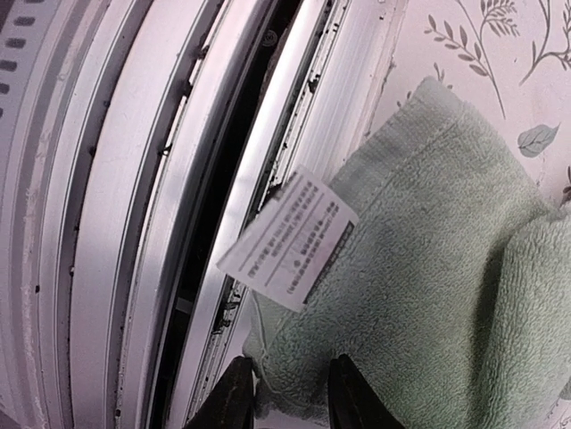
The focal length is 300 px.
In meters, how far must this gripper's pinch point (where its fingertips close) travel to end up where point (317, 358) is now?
0.015

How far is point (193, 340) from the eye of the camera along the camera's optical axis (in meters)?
0.110

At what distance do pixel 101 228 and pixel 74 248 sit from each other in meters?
0.017

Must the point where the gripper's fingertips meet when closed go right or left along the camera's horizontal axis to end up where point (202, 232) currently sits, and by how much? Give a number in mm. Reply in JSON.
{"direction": "left", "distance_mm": 32}

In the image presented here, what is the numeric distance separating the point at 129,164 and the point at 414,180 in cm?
9.4

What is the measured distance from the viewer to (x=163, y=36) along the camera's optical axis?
8.9 cm

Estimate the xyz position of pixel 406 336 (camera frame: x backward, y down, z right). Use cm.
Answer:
(-8.8, 4.0, 3.9)

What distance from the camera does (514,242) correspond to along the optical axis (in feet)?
0.230

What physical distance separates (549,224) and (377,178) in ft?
0.172

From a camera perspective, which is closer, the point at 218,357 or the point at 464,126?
the point at 464,126

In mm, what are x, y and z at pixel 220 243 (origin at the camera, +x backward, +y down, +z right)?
(-105, 11, -23)

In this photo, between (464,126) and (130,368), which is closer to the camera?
(464,126)

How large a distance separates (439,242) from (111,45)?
13.5 centimetres

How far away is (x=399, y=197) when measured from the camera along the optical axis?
0.282 feet

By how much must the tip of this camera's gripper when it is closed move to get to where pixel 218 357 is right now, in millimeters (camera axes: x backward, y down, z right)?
(-18, 6, -29)

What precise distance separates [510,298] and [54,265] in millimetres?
163

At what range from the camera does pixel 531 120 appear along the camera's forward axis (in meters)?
0.093

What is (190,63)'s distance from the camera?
9.1 cm

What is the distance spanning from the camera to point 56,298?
10.2 centimetres

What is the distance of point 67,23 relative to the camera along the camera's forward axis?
0.277 ft

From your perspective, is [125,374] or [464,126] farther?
[125,374]

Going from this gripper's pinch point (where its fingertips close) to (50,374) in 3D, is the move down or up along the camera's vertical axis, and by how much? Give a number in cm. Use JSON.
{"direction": "down", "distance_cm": 3.1}

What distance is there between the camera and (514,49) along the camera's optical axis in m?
0.089

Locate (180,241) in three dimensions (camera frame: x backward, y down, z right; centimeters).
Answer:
(-10.4, 1.0, -3.8)
